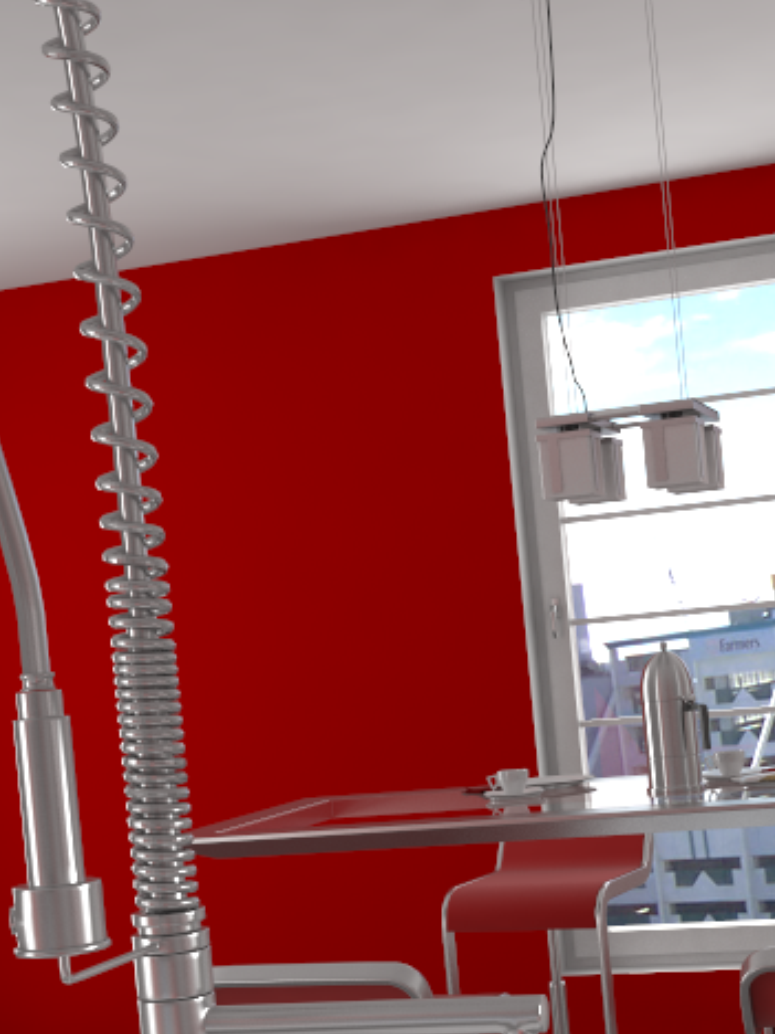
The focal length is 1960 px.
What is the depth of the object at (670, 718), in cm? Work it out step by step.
Opposite edges: (669, 649), (681, 802)
Physical span ≈ 29.6 cm
Apparent span = √((681 - 669)² + (802 - 649)²) = 153 px
Distance = focal length × physical span / apparent span = 1960 × 29.6 / 153 = 379.2 cm
